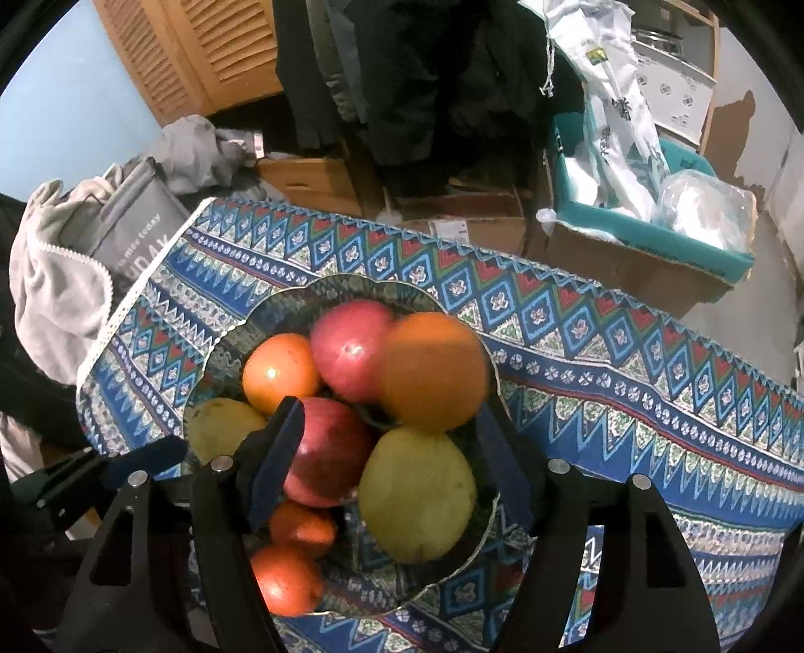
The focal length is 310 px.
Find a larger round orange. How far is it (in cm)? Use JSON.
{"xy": [433, 372], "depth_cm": 13.7}
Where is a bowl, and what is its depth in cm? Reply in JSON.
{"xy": [364, 583], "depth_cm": 16.2}
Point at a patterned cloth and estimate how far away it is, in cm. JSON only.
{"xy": [612, 386], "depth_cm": 16.6}
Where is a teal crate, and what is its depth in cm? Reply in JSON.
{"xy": [646, 236], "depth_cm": 27.3}
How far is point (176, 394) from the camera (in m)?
0.275
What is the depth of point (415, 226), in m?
0.605
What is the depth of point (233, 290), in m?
0.321
